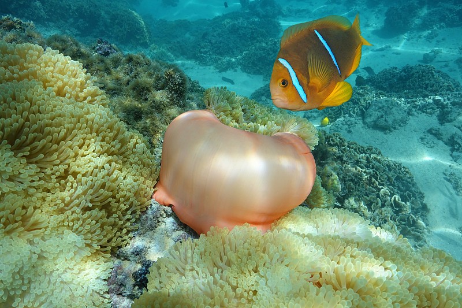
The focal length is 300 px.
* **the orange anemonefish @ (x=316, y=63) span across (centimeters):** 11
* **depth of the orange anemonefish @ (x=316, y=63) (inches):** 11
